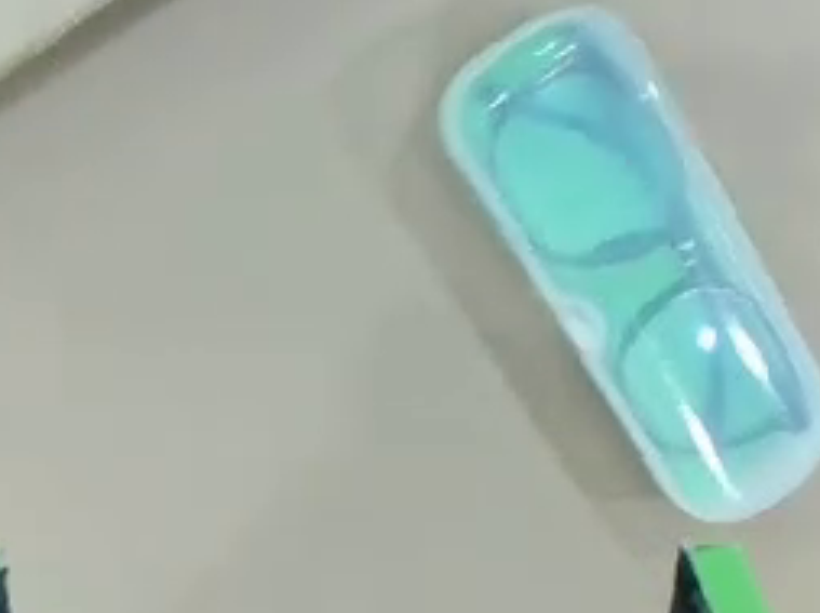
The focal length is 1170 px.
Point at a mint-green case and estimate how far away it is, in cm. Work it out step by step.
Pixel: (565, 134)
Edge pixels: (558, 322), (733, 210)
Apparent size = √((733 − 558)² + (322 − 210)²) = 208 px
True size ≈ 6.1 cm
Distance from the camera = focal length × true size ÷ apparent size = 1170 × 6.1 ÷ 208 = 34.3 cm
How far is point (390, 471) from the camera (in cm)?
34.0
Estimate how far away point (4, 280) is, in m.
0.305
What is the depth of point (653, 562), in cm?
36.7
